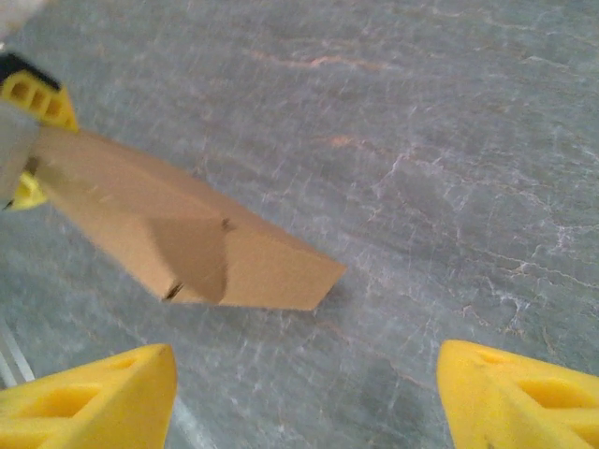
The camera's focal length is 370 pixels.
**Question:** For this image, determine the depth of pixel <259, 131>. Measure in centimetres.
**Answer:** 39.1

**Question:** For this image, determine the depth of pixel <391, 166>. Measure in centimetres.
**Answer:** 34.5

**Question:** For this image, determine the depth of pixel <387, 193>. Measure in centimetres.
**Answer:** 33.5

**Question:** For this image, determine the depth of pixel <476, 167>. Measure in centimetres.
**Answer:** 32.8

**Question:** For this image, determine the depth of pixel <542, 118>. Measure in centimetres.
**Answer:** 33.4

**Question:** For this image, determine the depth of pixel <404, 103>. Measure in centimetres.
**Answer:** 37.0

